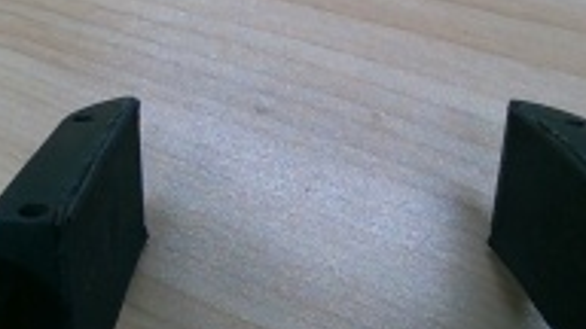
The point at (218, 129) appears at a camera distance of 11.6 cm.
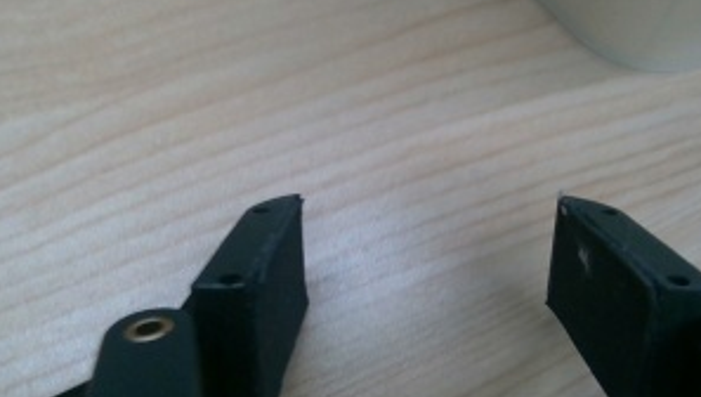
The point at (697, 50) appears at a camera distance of 14.3 cm.
